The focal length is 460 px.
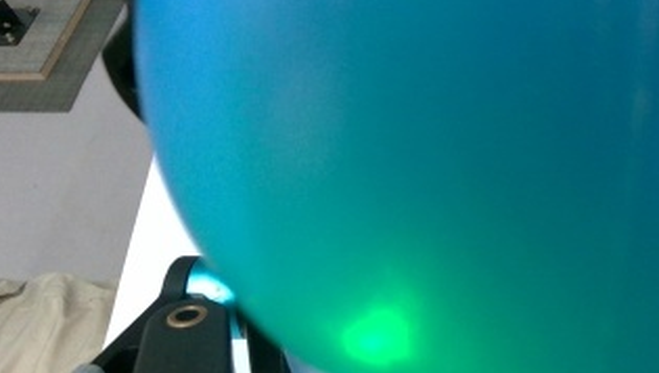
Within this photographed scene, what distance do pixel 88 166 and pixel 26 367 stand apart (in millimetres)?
908

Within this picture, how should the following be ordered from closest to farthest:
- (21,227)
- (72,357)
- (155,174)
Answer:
(155,174)
(72,357)
(21,227)

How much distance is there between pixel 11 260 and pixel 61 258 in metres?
0.109

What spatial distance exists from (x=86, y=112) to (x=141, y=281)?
116.7 centimetres

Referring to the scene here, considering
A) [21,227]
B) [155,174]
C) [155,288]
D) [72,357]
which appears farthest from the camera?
[21,227]

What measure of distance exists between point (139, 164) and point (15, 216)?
282mm

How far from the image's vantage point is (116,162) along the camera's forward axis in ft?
3.732

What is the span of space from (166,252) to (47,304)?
0.171 m

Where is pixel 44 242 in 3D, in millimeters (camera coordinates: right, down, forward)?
(-609, 121, 1024)

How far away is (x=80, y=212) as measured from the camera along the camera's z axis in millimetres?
1060

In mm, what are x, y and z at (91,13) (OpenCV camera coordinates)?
(-748, -544, 1519)

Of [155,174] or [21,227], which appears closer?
[155,174]

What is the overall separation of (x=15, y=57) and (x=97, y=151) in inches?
18.38

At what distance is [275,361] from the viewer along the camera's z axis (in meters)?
0.088

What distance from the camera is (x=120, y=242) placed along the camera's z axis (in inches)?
39.43

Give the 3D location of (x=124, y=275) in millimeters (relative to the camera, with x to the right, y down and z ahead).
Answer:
(-107, 47, 246)

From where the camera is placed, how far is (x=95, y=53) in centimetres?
139.6

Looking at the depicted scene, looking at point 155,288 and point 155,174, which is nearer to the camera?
point 155,288

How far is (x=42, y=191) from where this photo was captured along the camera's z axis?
1.107 meters

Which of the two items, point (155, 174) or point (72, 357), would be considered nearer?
point (155, 174)

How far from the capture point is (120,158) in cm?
114.6

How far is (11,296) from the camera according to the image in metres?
0.363

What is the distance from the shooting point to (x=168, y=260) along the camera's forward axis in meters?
0.249
